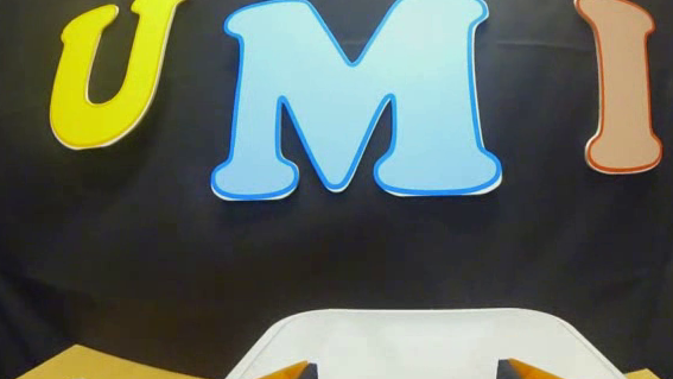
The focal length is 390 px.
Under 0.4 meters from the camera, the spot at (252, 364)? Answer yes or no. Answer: yes
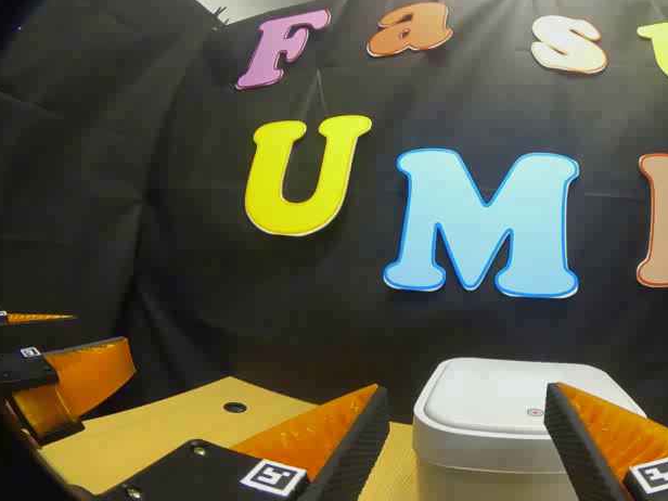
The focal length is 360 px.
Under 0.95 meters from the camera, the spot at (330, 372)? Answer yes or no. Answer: yes
